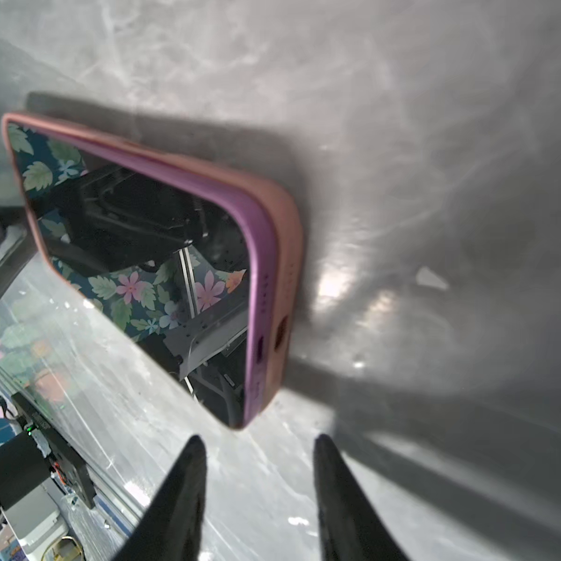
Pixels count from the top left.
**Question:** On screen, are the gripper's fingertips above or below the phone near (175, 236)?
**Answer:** Below.

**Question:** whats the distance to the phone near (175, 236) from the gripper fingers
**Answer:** 6 cm.

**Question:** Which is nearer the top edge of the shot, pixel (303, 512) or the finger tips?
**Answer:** The finger tips.

